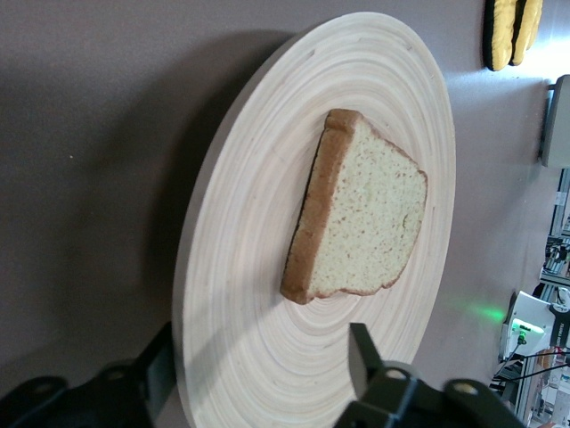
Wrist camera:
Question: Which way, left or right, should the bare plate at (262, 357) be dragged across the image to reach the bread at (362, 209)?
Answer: right

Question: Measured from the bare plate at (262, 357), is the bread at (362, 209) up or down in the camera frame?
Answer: up

